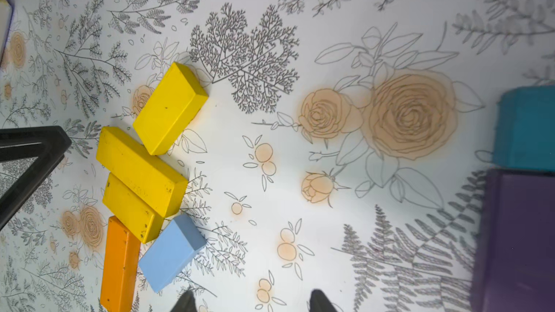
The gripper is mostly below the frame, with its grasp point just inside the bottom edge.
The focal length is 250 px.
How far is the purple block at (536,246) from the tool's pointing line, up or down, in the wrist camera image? 1.9 cm up.
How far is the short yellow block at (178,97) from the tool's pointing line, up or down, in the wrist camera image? 5.1 cm up.
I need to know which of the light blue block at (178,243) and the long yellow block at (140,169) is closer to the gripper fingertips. The light blue block.
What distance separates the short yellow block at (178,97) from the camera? 16.8 cm.
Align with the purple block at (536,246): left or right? Right.
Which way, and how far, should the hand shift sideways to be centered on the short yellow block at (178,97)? 4.9 cm left.
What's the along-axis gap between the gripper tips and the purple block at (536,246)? 1.0 cm.
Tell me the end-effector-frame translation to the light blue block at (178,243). 5.3 cm left, 4.2 cm down and 7.4 cm forward.
